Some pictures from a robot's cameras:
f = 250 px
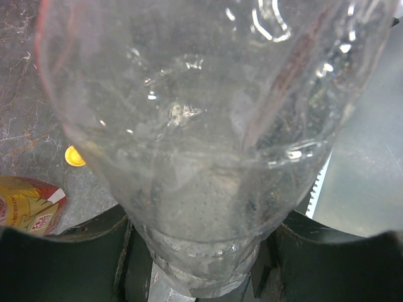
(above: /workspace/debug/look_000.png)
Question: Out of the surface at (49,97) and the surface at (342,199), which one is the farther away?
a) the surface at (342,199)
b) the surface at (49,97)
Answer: a

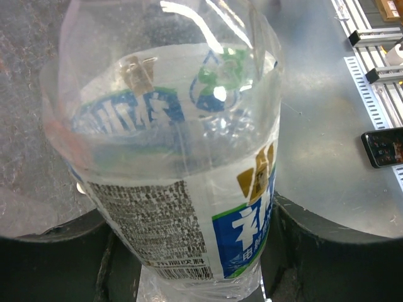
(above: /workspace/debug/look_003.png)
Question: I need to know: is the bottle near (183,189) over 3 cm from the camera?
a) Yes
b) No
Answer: a

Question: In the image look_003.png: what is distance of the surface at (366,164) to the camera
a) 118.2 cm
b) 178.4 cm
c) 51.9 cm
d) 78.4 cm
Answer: c

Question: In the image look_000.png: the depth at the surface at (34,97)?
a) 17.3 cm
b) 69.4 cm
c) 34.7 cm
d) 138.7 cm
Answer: c

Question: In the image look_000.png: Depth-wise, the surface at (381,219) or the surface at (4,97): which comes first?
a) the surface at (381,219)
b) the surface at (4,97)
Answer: b

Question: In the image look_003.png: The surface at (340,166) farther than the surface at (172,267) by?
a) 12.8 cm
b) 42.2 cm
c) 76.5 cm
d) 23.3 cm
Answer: b

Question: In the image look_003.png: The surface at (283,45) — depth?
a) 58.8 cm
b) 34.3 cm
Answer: a

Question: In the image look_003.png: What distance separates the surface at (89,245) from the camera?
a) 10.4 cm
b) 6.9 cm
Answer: b

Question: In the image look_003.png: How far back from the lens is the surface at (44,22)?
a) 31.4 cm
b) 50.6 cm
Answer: b

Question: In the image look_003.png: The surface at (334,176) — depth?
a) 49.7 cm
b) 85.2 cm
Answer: a

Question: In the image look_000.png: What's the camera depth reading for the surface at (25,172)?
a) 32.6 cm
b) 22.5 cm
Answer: a

